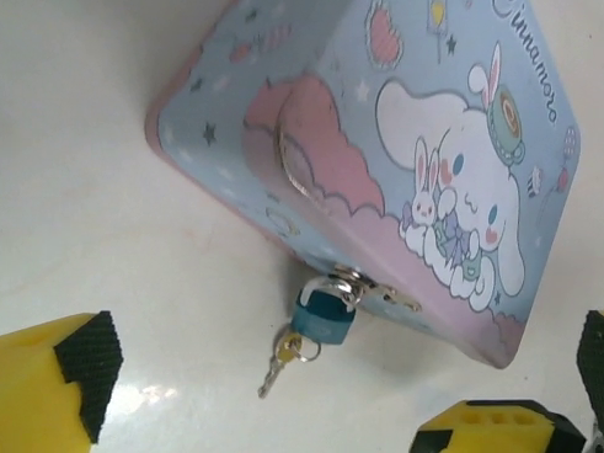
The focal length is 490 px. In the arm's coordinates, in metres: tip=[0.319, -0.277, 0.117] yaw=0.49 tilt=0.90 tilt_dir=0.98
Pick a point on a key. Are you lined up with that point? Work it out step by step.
Key: at (271, 374)
Spot straight below the gripper: (122, 250)
Error right in the picture: about 0.062 m
Error up in the picture: about -0.068 m
Picture right, in the arm's axes = (cos(yaw), sin(yaw)) = (cos(0.49), sin(0.49)) = (0.882, 0.471)
Picture up, in the arm's axes = (-sin(yaw), cos(yaw)) = (-0.471, 0.882)
Move = error right * picture right + error up * picture up = 0.062 * (0.882, 0.471) + (-0.068) * (-0.471, 0.882) = (0.087, -0.031) m
New position = tip + move = (0.319, -0.277) + (0.087, -0.031) = (0.406, -0.308) m
Distance to move = sqrt(0.087^2 + (-0.031)^2) = 0.092 m
Lined up (within 0.02 m)? 0.092 >= 0.02, so no
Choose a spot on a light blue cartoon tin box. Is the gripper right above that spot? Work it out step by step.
Light blue cartoon tin box: at (436, 108)
Spot straight below the gripper: (122, 250)
Error right in the picture: about 0.069 m
Error up in the picture: about 0.046 m
Picture right, in the arm's axes = (cos(yaw), sin(yaw)) = (cos(0.49), sin(0.49)) = (0.882, 0.471)
Picture up, in the arm's axes = (-sin(yaw), cos(yaw)) = (-0.471, 0.882)
Move = error right * picture right + error up * picture up = 0.069 * (0.882, 0.471) + 0.046 * (-0.471, 0.882) = (0.039, 0.073) m
New position = tip + move = (0.319, -0.277) + (0.039, 0.073) = (0.358, -0.204) m
Distance to move = sqrt(0.039^2 + 0.073^2) = 0.083 m
Lined up (within 0.02 m)? 0.083 >= 0.02, so no
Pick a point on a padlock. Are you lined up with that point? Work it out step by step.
Padlock: at (324, 319)
Spot straight below the gripper: (122, 250)
Error right in the picture: about 0.073 m
Error up in the picture: about -0.040 m
Picture right, in the arm's axes = (cos(yaw), sin(yaw)) = (cos(0.49), sin(0.49)) = (0.882, 0.471)
Picture up, in the arm's axes = (-sin(yaw), cos(yaw)) = (-0.471, 0.882)
Move = error right * picture right + error up * picture up = 0.073 * (0.882, 0.471) + (-0.040) * (-0.471, 0.882) = (0.083, -0.001) m
New position = tip + move = (0.319, -0.277) + (0.083, -0.001) = (0.402, -0.278) m
Distance to move = sqrt(0.083^2 + (-0.001)^2) = 0.083 m
Lined up (within 0.02 m)? 0.083 >= 0.02, so no
